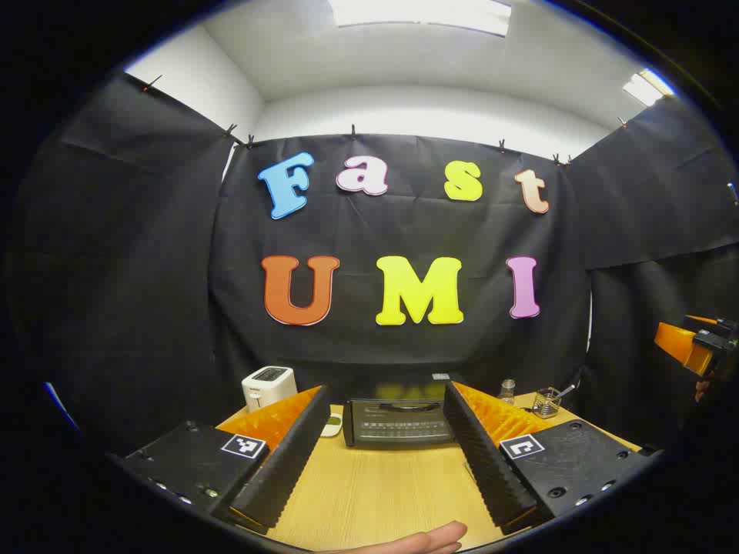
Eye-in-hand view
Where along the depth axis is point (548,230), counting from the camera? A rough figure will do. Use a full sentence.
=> Measured from the camera, point (548,230) is 88 centimeters away.
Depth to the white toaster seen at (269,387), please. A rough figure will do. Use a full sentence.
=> The depth at the white toaster seen at (269,387) is 58 centimeters.
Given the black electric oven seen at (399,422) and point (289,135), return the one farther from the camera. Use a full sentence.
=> Given the black electric oven seen at (399,422) and point (289,135), the farther one from the lens is point (289,135).
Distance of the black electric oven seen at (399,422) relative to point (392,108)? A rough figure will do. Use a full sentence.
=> The estimated distance from the black electric oven seen at (399,422) to point (392,108) is 165 centimeters.
